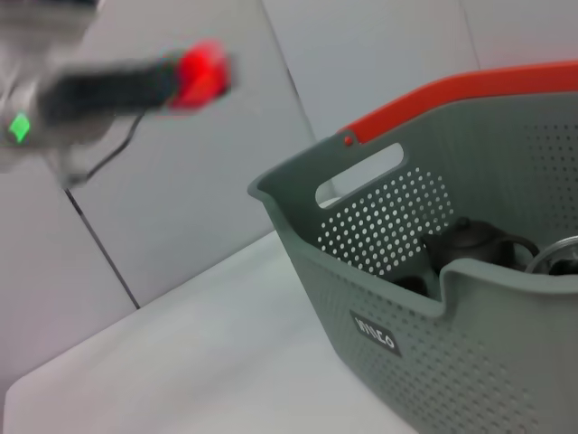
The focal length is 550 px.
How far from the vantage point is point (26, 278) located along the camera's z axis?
0.810 m

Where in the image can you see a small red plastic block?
[203, 75]

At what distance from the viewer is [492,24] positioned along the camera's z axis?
0.525 metres

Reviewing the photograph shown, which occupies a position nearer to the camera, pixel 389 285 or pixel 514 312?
pixel 514 312

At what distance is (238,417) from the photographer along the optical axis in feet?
1.772

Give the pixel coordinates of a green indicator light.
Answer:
[17,127]

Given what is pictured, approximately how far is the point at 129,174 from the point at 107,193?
0.042m

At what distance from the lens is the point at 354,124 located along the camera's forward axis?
549 millimetres

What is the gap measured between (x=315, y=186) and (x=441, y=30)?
0.220 meters

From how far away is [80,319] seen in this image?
854 millimetres

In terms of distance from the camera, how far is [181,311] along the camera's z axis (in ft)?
2.639

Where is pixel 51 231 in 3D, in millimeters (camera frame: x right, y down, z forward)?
(-357, 19, 808)

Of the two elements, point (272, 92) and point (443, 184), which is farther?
point (272, 92)

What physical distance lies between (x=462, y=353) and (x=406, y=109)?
331mm

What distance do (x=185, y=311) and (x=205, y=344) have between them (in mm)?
121

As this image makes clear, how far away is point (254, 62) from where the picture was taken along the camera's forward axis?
2.837 feet

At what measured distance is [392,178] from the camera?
57.8 cm

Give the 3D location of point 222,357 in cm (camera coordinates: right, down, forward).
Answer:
(-8.5, 16.4, 64.8)

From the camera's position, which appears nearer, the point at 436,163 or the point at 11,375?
the point at 436,163
